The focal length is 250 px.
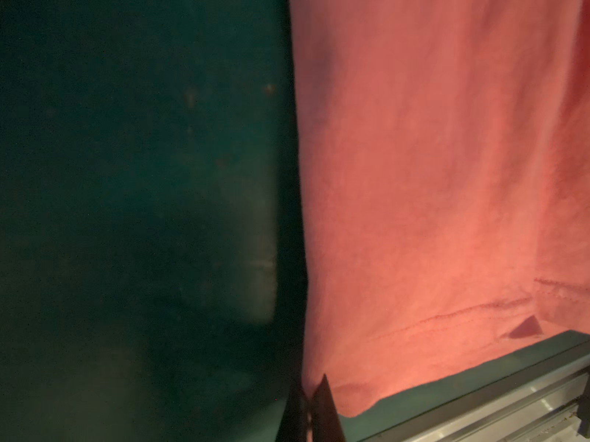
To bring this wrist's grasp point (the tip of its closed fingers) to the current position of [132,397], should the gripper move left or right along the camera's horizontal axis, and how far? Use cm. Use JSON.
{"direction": "left", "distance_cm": 5.7}

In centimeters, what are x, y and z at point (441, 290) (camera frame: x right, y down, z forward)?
(6.0, 2.6, 9.6)

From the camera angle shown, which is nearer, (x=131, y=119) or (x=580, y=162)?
(x=131, y=119)

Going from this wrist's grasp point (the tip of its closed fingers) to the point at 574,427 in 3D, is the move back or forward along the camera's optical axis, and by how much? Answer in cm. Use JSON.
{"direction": "forward", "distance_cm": 10.4}

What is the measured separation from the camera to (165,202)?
0.07 m

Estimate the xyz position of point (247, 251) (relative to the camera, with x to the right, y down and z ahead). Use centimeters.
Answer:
(-1.5, 1.0, 8.1)

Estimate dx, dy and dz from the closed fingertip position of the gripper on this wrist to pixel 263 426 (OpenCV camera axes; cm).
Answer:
(-1.7, 2.4, 0.7)

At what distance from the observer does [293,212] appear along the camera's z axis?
8.2 cm

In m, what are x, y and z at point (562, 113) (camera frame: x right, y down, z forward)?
(0.104, -0.039, 0.092)

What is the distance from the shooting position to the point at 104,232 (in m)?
0.07

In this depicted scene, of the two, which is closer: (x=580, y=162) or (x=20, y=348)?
(x=20, y=348)

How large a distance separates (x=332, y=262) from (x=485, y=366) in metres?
0.14

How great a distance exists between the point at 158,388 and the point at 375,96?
0.11 meters

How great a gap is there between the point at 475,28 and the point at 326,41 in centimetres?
4.7

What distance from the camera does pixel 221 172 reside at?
0.07 m

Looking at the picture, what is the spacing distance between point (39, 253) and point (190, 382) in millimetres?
56

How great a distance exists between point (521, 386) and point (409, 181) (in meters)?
0.18

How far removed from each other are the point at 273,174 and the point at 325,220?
22mm

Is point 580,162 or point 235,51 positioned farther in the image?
point 580,162

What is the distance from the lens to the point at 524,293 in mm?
115

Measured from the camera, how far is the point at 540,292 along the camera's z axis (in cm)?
12.5

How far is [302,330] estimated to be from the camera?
0.09 metres

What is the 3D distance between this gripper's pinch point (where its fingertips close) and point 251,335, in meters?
0.03

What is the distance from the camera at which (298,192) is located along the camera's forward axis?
0.08m

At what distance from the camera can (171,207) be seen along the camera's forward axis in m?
0.07
